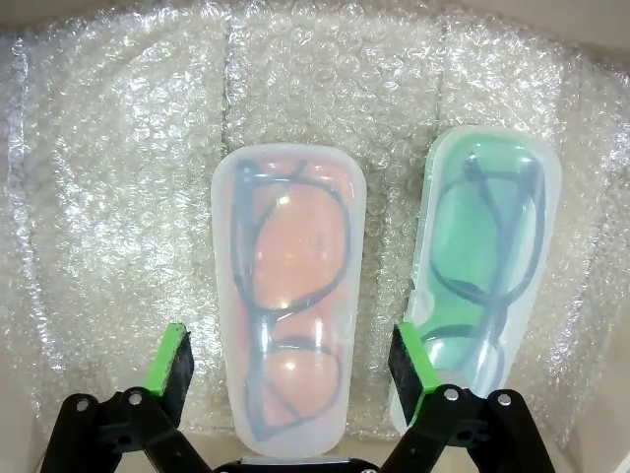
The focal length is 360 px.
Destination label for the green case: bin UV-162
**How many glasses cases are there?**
There are two glasses cases.

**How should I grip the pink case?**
Gently, across its narrow sides

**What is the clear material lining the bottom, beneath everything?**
It is bubble wrap.

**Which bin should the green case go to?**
Bin UV-162

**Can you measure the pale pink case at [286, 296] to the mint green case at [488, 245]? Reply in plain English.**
Roughly 9.2 cm.

